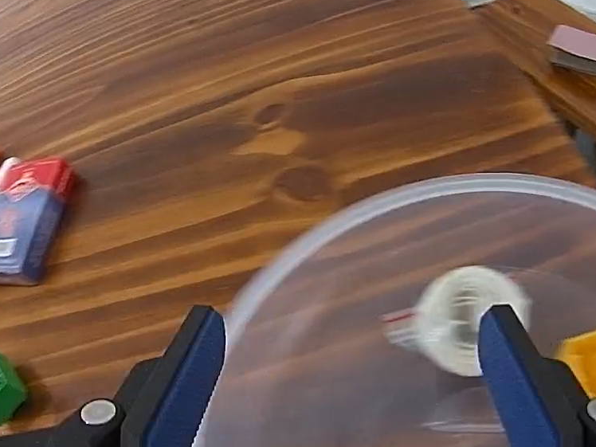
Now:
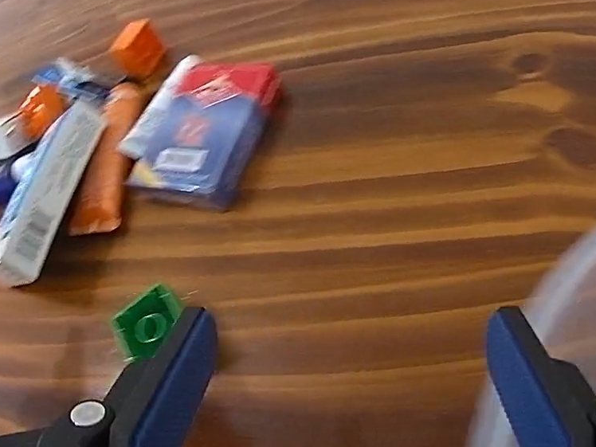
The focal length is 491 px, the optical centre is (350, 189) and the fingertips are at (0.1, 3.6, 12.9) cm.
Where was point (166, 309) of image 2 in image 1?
out of view
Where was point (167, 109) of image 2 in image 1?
out of view
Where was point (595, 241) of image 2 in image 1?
[275, 269]
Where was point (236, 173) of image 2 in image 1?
[39, 253]
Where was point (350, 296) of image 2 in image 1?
[121, 340]
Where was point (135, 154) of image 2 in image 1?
out of view
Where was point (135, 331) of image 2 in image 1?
out of view
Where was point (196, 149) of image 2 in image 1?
[9, 238]
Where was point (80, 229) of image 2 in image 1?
out of view
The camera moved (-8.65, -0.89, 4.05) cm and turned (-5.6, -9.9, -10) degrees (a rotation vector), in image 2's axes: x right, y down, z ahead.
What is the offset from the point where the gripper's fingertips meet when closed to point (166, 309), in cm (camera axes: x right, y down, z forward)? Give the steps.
Same point in image 1: out of view, so can't triangulate
Depth ≈ 19.7 cm
Right of the camera ≈ -8.0 cm
Down from the camera ≈ 5.2 cm
Offset = (right, down, depth) − fingertips = (-8.0, 5.2, 19.7) − (0.1, 3.6, 12.9) = (-8.1, 1.6, 6.8) cm
Between the fingers? no
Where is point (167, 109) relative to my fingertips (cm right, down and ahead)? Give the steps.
Same point in image 1: out of view, so can't triangulate
Depth ≈ 27.4 cm
Right of the camera ≈ -10.8 cm
Down from the camera ≈ -4.7 cm
Offset = (right, down, depth) − fingertips = (-10.8, -4.7, 27.4) − (0.1, 3.6, 12.9) = (-10.9, -8.3, 14.5) cm
Between the fingers? no
